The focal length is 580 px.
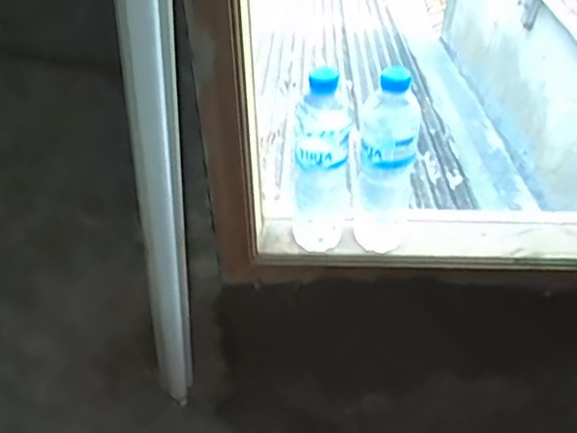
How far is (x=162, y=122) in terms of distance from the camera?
0.524 metres

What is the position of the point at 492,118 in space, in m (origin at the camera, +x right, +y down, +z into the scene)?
(0.801, -0.387, 2.282)

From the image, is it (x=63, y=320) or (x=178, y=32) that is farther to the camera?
(x=63, y=320)

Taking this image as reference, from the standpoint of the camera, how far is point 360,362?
0.855 metres

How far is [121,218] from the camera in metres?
0.669

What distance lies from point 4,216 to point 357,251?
1.390 feet

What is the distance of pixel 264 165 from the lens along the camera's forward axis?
708mm

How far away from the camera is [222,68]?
0.545 meters

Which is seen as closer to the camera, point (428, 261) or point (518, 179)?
point (428, 261)

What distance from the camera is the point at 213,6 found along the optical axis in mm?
506

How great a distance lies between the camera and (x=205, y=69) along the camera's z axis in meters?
0.546

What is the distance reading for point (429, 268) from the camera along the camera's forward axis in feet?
2.324

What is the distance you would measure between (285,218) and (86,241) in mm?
249

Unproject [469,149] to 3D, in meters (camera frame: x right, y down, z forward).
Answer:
(0.711, -0.263, 2.278)

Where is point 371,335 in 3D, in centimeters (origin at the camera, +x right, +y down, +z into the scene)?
(11.5, 16.4, 79.6)

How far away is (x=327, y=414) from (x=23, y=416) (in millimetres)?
559

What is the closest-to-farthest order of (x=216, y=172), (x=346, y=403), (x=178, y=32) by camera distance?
(x=178, y=32)
(x=216, y=172)
(x=346, y=403)

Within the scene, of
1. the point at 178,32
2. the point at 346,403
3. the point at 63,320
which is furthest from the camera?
the point at 346,403

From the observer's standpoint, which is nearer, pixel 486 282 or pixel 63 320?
pixel 486 282

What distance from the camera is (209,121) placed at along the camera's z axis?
0.584 metres

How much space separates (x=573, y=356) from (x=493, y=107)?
65.06 inches

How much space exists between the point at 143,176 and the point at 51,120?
0.374ft

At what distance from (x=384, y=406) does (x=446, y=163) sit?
1528 mm
